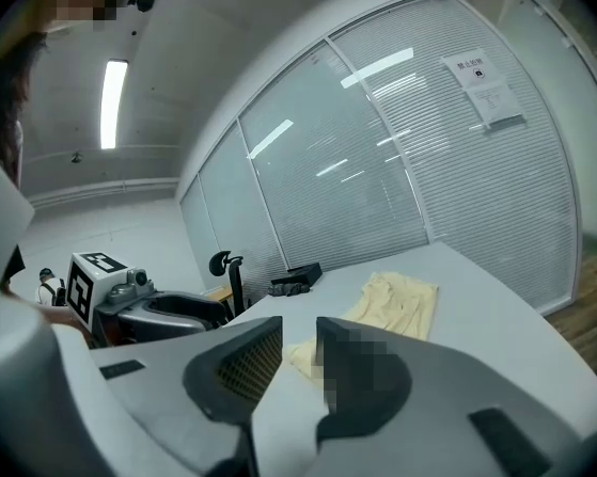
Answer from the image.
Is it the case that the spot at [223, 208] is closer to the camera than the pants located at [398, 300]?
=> no
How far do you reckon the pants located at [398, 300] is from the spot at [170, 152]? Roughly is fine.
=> Estimated: 393 cm.
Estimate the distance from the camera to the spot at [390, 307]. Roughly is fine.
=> Roughly 37 cm.
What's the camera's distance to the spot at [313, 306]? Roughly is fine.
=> Around 60 cm.
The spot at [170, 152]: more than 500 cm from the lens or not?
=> no
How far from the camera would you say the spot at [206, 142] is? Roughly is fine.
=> Looks like 175 cm.
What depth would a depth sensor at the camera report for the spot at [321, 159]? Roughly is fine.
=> The spot at [321, 159] sits about 101 cm away.
